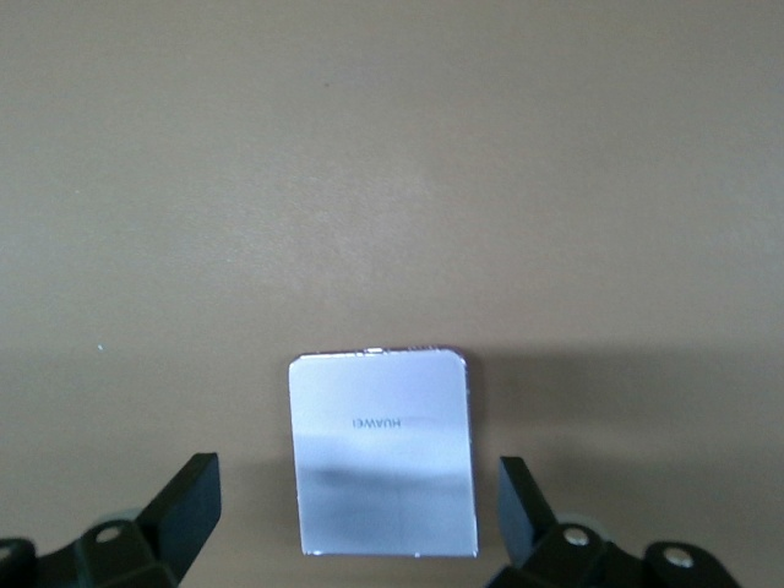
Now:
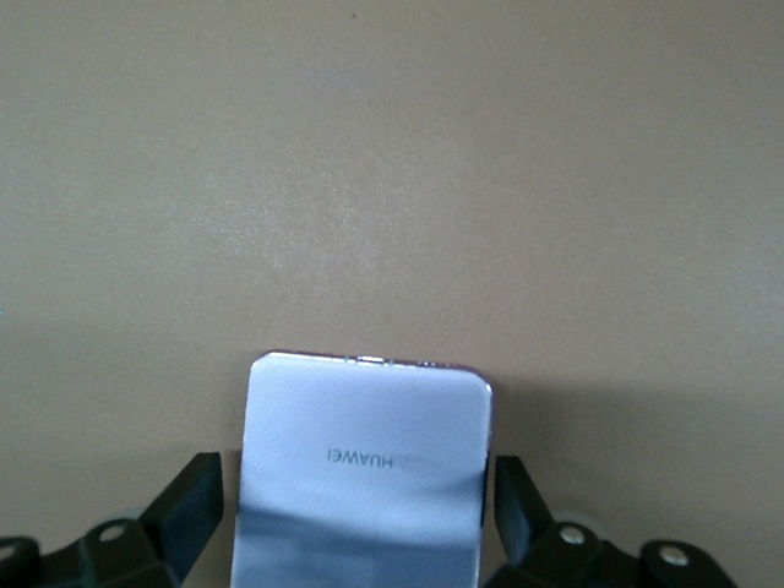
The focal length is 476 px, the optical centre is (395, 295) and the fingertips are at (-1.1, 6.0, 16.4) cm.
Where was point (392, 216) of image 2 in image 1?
[381, 222]
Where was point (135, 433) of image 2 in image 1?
[210, 424]
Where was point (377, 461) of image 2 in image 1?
[389, 423]
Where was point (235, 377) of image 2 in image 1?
[277, 375]
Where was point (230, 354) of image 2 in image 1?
[270, 358]
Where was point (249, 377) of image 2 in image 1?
[288, 376]
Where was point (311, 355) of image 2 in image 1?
[331, 354]
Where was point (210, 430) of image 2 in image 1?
[264, 416]
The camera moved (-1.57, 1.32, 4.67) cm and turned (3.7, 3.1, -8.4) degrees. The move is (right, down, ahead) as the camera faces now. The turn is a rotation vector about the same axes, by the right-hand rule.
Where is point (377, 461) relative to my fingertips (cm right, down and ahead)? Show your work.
Same point in image 1: (389, 423)
Lens distortion: small
Without the rotation = (389, 423) rotated by (-3.7, -3.1, 8.4) degrees = (342, 453)
Disparity in x = 342 - 377 = -35 px
Pixels from centre = 342 - 395 = -53 px
Depth = (focal length · move right - pixels from centre · move ahead) / disparity = (476 · (-1.57) - (-53) · 4.67) / (-35) = (-747.32 - (-247.51)) / (-35) = -499.81 / (-35) = 14.3 cm
Right of the camera = (x - centre x) · depth / focal length = (377 - 395) · 14.3 / 476 = -0.5 cm
Down from the camera = (y - centre y) · depth / focal length = (461 - 295) · 14.3 / 476 = 5.0 cm
From the fingertips = (right, down, depth) - fingertips = (-0.5, 5.0, 14.3) - (-1.1, 6.0, 16.4) = (0.6, -1.0, -2.1) cm
Between the fingers? maybe
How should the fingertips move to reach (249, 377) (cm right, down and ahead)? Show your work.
Same point in image 1: (288, 376)
Lens distortion: small
Without the rotation = (288, 376) rotated by (-3.7, -3.1, 8.4) degrees = (246, 390)
Disparity in y = 390 - 377 = 13 px
Pixels from centre = 390 - 295 = 95 px
Depth = (focal length · move down - pixels from centre · move ahead) / disparity = (476 · 1.32 - 95 · 4.67) / 13 = (628.32 - 443.65) / 13 = 184.67 / 13 = 14.2 cm
Right of the camera = (x - centre x) · depth / focal length = (249 - 395) · 14.2 / 476 = -4.4 cm
Down from the camera = (y - centre y) · depth / focal length = (377 - 295) · 14.2 / 476 = 2.4 cm
From the fingertips = (right, down, depth) - fingertips = (-4.4, 2.4, 14.2) - (-1.1, 6.0, 16.4) = (-3.3, -3.6, -2.2) cm
Between the fingers? no
